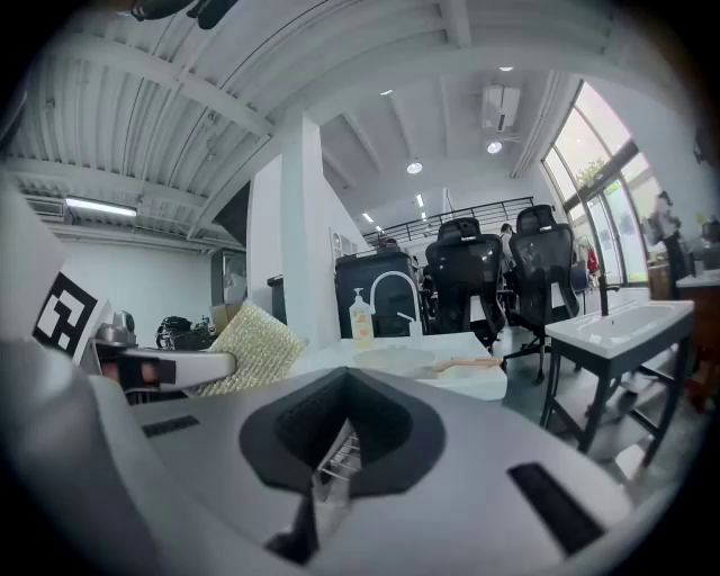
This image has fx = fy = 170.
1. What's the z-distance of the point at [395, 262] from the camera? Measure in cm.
Somewhere near 104.8 cm.
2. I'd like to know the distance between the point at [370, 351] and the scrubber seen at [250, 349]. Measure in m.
About 0.645 m apart.
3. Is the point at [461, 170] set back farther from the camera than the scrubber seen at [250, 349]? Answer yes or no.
yes
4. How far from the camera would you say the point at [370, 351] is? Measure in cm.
The point at [370, 351] sits about 73.8 cm away.
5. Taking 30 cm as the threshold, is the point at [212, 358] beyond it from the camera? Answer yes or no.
no
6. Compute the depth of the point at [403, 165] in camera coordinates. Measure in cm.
Approximately 495.3 cm.
